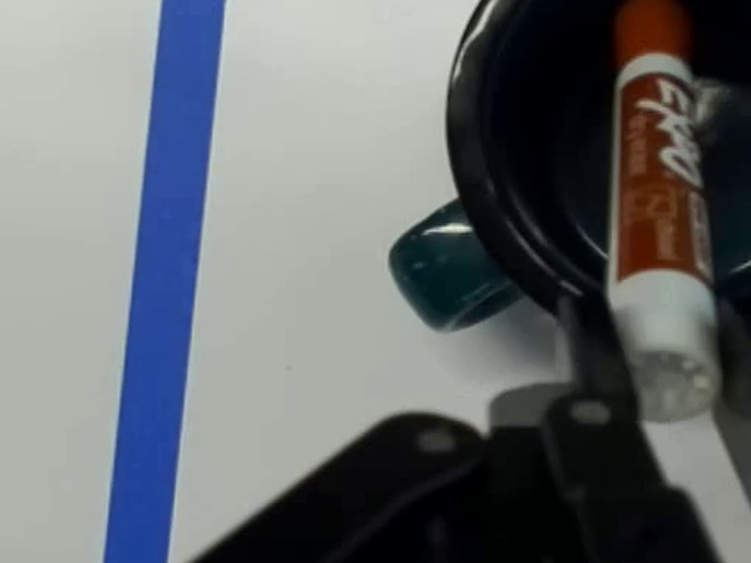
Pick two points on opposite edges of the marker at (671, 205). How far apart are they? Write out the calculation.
True size ≈ 1.7 cm
Edges: (611, 211), (704, 203)
Size in pixels = √((704 - 611)² + (211 - 203)²) = 93 px
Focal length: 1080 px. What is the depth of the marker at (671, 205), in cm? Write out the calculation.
Depth = focal length · true size / size in pixels = 1080 · 1.7 / 93 = 19.7 cm
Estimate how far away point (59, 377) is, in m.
0.371
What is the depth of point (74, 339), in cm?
37.0
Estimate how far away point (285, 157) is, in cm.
35.3
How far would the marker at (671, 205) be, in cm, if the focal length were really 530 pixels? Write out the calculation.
Depth = focal length · true size / size in pixels = 530 · 1.7 / 93 = 9.7 cm
